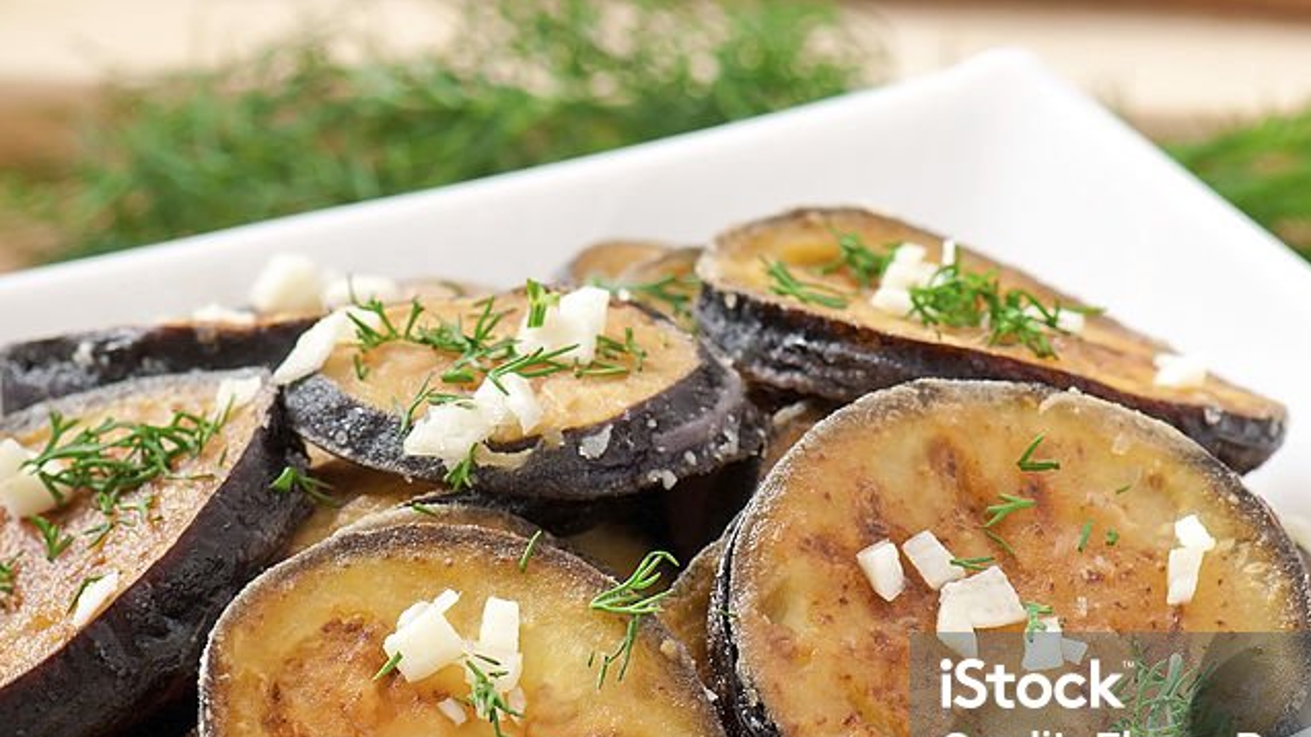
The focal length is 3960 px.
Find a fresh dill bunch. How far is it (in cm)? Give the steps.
Location: (457, 95)
Opposite edges: (9, 196), (830, 1)
Span in the image = √((830 − 9)² + (196 − 1)²) = 844 px
True span ≈ 11.4 cm
Distance from the camera = focal length × true span / span in the image = 3960 × 11.4 / 844 = 53.5 cm
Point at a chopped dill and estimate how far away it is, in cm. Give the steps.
Location: (632, 610)
Opposite edges: (599, 686), (657, 550)
Span in the image = √((657 − 599)² + (686 − 550)²) = 148 px
True span ≈ 1.4 cm
Distance from the camera = focal length × true span / span in the image = 3960 × 1.4 / 148 = 37.5 cm
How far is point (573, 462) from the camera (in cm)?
37.5
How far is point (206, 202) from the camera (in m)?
0.521
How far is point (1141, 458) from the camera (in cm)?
37.9
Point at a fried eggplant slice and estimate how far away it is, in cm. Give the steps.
Location: (1046, 550)
Opposite edges: (721, 690), (1239, 482)
Span in the image = √((1239 − 721)² + (690 − 482)²) = 558 px
True span ≈ 5.3 cm
Distance from the camera = focal length × true span / span in the image = 3960 × 5.3 / 558 = 37.6 cm
